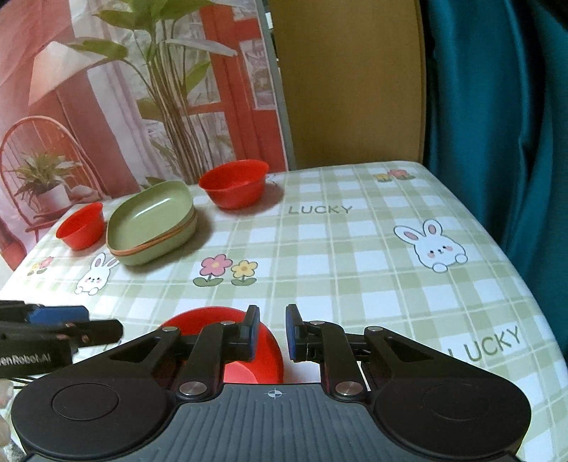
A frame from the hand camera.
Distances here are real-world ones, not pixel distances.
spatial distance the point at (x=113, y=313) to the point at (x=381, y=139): 577 mm
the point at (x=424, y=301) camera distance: 229 mm
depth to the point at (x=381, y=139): 498 mm
